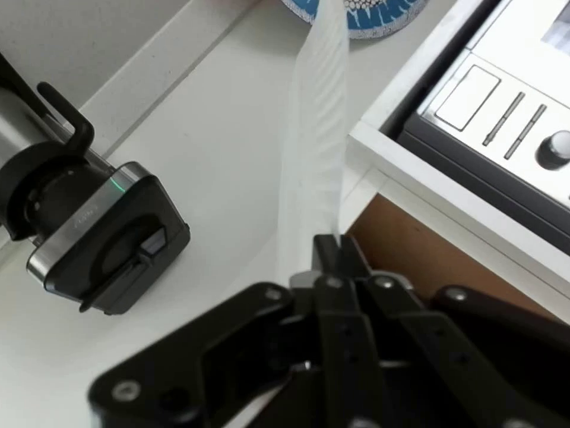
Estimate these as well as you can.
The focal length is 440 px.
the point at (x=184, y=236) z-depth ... 666 millimeters.
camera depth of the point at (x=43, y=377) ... 674 millimeters.
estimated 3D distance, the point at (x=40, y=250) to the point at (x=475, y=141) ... 444 millimeters.
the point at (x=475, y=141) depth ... 408 millimeters.
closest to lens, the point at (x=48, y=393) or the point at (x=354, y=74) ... The point at (x=48, y=393).
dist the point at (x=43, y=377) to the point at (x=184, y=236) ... 326 millimeters.
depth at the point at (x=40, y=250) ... 444 millimeters.
